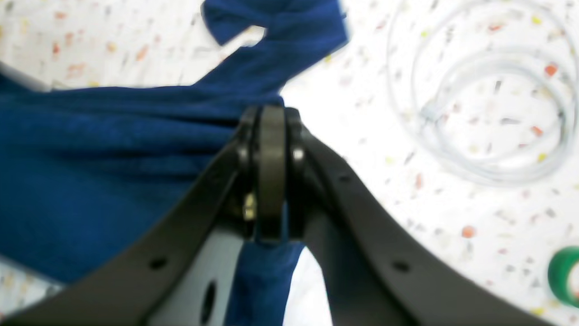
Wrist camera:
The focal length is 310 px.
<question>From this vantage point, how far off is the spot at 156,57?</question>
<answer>308 mm</answer>
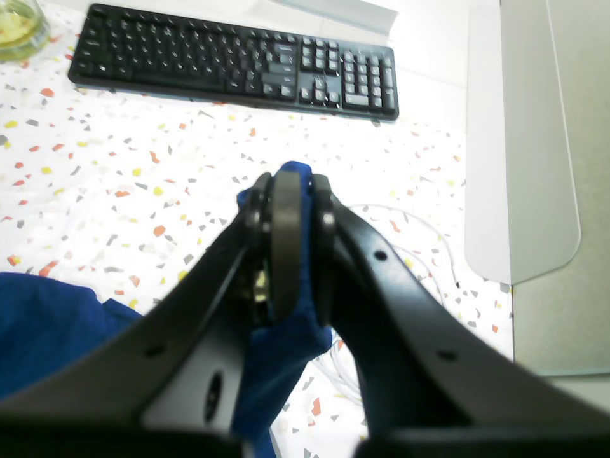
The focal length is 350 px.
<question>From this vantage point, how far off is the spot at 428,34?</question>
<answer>610 mm</answer>
